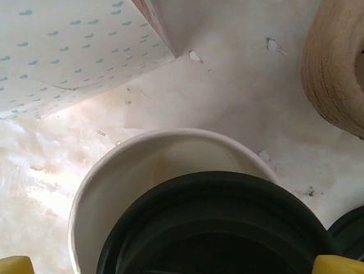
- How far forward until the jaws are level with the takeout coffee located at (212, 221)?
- Around 1.0 centimetres forward.
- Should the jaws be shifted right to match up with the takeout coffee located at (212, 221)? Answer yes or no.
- Yes.
